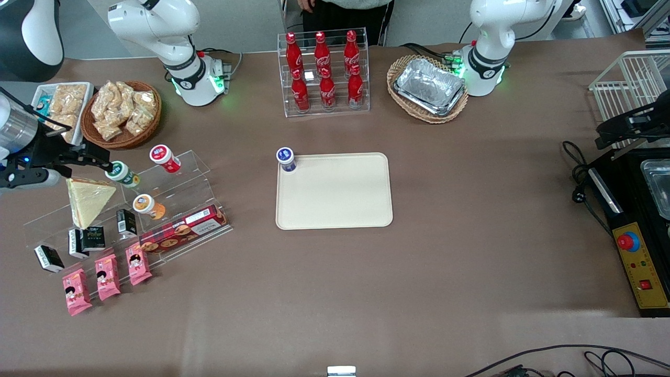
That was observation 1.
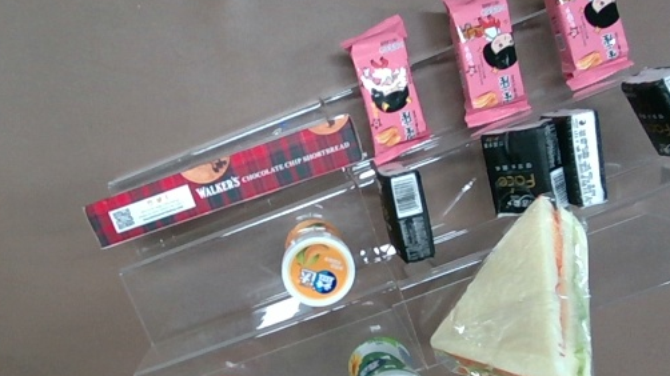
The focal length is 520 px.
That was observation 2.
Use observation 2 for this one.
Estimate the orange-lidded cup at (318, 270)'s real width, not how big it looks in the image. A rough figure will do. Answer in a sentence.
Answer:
I'd say 56 mm.
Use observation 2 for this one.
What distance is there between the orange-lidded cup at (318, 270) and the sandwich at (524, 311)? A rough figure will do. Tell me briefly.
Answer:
Close to 143 mm.
